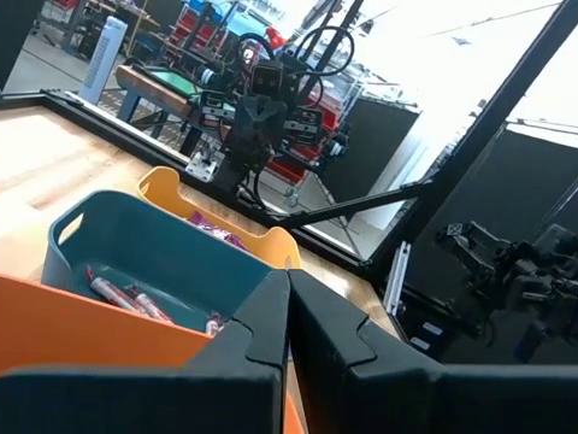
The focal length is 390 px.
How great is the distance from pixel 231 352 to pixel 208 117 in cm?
56.9

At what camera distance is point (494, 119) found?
2.417 feet

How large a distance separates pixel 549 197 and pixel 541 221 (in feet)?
0.554

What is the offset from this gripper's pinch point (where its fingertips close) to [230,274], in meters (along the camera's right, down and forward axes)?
(-0.063, 0.040, 0.297)

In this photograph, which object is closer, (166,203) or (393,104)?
(166,203)

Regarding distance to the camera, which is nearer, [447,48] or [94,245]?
[94,245]

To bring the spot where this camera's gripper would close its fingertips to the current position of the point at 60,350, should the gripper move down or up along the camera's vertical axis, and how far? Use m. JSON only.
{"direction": "down", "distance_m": 0.060}

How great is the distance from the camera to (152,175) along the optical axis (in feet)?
1.592

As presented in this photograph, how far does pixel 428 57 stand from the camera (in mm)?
4247

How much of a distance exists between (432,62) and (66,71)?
160.75 inches

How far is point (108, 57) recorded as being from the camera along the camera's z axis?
3.050 m

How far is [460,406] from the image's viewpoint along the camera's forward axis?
0.037 metres

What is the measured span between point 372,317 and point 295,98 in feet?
1.280

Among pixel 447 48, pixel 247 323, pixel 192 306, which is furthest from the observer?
pixel 447 48

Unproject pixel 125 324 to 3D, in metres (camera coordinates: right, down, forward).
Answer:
(-0.100, 0.066, 0.231)

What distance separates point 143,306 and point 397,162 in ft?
14.551

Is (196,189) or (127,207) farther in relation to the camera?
(196,189)

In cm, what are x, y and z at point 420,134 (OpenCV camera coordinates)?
(144.3, -91.1, 445.0)

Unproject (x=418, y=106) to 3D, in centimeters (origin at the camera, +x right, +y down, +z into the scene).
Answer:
(139.6, -120.0, 438.4)

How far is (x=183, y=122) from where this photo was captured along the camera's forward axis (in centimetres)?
168.9

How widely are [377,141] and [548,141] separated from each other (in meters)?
1.900

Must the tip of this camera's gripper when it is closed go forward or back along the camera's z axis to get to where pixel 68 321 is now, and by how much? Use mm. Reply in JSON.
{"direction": "forward", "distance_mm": 107}

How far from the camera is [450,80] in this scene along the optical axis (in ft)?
13.963

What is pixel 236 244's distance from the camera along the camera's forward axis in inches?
20.97

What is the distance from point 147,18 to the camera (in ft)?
13.943

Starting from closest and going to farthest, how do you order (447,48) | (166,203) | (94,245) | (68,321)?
(68,321)
(94,245)
(166,203)
(447,48)

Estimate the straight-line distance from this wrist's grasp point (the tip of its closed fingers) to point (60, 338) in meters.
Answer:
0.182
